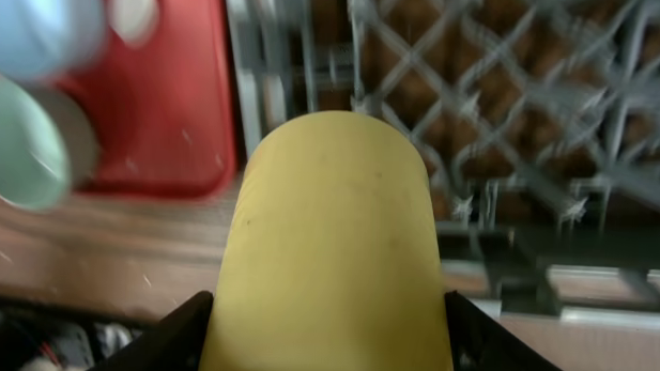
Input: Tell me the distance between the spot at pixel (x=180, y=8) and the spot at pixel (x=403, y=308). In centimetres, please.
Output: 29.8
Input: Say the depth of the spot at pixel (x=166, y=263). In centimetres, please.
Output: 36.4
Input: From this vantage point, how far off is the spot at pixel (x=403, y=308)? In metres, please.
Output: 0.075
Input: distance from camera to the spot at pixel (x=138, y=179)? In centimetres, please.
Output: 33.7
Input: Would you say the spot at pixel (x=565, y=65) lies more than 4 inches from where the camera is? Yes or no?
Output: yes
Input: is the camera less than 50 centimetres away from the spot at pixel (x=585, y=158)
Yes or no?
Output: yes
